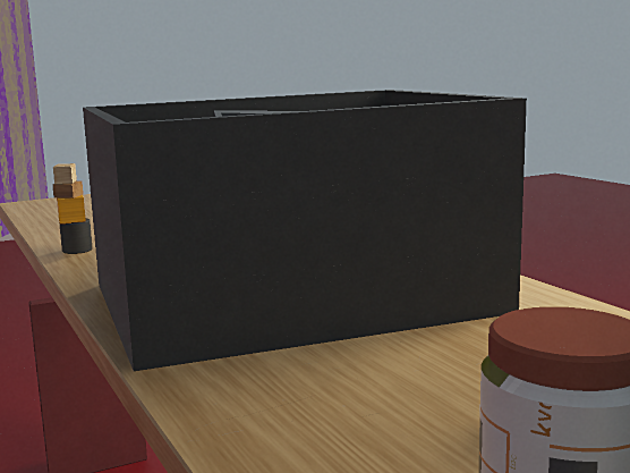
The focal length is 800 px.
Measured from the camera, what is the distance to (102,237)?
0.858 m

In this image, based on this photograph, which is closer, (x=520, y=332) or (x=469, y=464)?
(x=520, y=332)

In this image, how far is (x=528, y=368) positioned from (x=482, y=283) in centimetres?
48.7

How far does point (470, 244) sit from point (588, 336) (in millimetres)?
456

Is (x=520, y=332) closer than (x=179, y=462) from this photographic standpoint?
Yes

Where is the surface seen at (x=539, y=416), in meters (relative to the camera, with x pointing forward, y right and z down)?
(0.333, 0.092, 0.074)

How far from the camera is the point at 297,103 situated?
101.0cm

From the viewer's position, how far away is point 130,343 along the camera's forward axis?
700 millimetres

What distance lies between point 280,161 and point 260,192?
0.033m

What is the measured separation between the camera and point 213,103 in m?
0.971

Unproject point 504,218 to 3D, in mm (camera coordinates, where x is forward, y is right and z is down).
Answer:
(810, 189, -18)

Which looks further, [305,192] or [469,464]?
[305,192]

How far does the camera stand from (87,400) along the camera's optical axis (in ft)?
6.745

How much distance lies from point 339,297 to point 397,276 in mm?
62

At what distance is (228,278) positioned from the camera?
2.355 ft

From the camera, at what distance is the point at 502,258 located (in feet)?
2.686

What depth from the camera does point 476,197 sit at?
794mm
